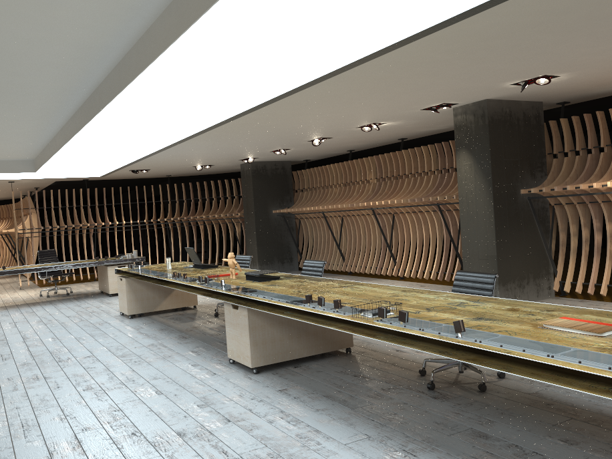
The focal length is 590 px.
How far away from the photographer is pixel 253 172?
14.4 metres

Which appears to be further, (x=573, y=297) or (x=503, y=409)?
(x=573, y=297)

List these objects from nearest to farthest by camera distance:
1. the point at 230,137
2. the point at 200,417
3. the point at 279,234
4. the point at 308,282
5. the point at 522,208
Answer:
the point at 200,417 < the point at 308,282 < the point at 522,208 < the point at 230,137 < the point at 279,234

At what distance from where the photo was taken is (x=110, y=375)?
5.78 metres

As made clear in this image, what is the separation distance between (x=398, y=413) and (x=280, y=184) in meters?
10.9

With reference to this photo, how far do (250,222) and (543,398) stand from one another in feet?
35.7

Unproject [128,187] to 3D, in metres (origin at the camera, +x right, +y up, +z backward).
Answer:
(-6.87, 1.63, -22.94)

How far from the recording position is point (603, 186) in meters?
7.19

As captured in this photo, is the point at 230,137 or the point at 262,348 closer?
the point at 262,348

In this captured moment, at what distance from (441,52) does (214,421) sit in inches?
142

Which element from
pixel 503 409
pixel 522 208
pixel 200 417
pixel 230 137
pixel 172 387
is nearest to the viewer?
pixel 503 409

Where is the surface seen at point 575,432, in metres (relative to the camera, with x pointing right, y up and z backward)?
(1.63, -1.23, -3.60)

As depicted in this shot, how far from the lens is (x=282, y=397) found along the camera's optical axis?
4704 millimetres

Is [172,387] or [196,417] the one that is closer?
[196,417]

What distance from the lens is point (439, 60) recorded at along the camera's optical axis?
553 cm

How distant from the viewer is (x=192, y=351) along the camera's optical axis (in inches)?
259

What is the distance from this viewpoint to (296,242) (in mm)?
14956

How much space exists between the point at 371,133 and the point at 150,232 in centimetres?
1586

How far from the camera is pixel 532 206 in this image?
8216 millimetres

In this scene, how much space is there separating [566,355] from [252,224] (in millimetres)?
12216

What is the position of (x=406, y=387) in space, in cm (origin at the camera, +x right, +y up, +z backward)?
(80, -126, -473)

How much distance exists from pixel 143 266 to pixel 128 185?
13.0 meters

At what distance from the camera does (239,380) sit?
5.27 m
